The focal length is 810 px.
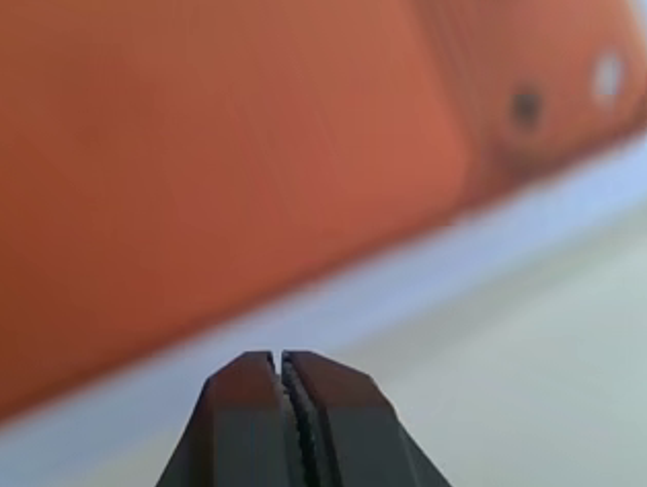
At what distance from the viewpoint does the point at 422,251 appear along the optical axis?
16.9cm

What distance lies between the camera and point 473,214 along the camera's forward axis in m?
0.176

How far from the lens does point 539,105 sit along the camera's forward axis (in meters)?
0.185

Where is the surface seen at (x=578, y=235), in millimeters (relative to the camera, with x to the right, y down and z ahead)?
(54, -1, 185)

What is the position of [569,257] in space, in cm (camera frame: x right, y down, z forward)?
(5.2, 0.4, 18.3)

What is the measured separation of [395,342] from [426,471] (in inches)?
3.57

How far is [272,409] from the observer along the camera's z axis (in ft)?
0.253

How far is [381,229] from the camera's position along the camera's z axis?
166 millimetres

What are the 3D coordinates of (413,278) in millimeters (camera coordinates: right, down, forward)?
(18, 7, 168)

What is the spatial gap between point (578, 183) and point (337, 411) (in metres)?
0.126

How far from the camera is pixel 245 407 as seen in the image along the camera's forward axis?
77 mm

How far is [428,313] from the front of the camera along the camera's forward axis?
16.8cm

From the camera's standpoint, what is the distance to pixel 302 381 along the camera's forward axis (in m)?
0.086

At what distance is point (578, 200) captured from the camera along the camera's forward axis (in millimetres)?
186

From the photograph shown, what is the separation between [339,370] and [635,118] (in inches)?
5.25
